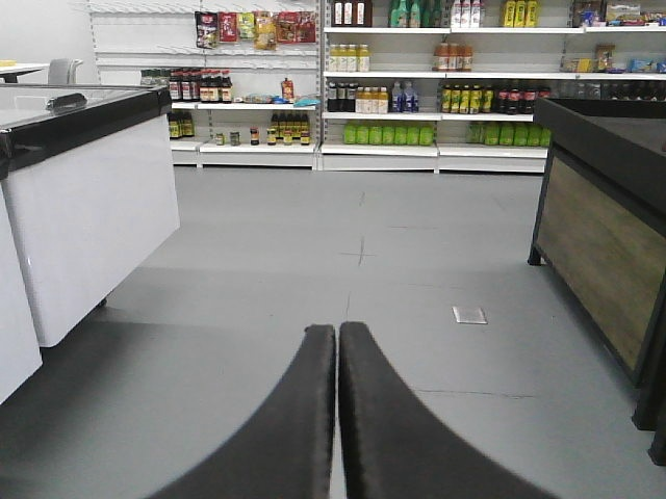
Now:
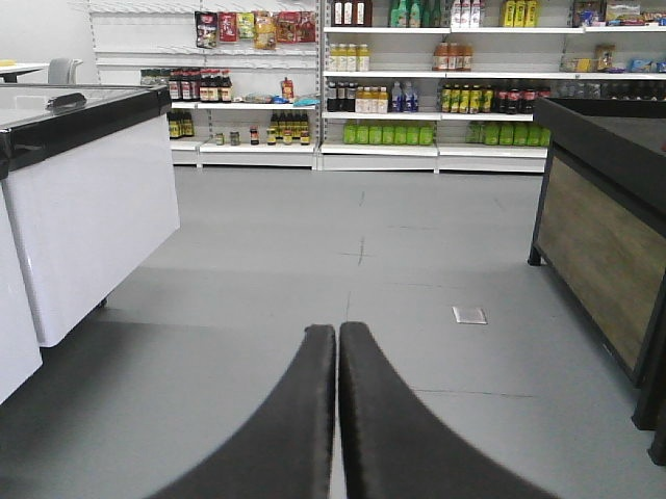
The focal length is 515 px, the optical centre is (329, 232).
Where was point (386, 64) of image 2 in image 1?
[386, 65]
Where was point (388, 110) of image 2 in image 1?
[388, 110]
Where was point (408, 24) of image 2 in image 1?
[408, 24]
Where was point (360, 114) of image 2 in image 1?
[360, 115]
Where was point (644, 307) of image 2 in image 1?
[644, 307]
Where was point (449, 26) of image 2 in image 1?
[449, 26]
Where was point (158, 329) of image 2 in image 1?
[158, 329]
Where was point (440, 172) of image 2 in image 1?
[440, 172]
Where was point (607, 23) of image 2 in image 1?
[607, 23]
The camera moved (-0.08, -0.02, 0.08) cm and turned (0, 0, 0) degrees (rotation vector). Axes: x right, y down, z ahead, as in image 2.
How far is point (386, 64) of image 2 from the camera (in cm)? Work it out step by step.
Match in image 1: (386, 65)
Lens distortion: small
With the camera's turn undone = (386, 65) rotated by (0, 0, 0) degrees = (386, 65)
Disparity in y = 65 - 64 = 1 px, too small to triangulate
Depth by eye ≈ 409.5 cm
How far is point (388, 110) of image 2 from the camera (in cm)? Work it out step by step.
Match in image 1: (388, 110)
Lens distortion: small
With the camera's turn undone = (388, 110) rotated by (0, 0, 0) degrees = (388, 110)
Disparity in x = 388 - 388 = 0 px, too small to triangulate
Depth by eye ≈ 398.7 cm
